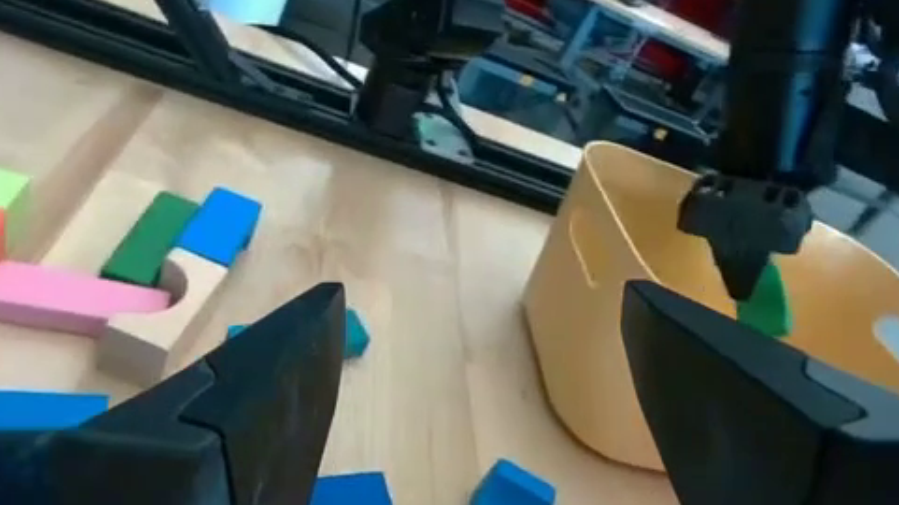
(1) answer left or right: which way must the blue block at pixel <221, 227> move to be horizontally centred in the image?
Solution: Right.
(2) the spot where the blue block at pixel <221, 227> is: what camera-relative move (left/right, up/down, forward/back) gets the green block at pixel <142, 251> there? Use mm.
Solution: Right 34 millimeters, up 12 millimeters, forward 19 millimeters.
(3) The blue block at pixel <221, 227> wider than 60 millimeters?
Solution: No.
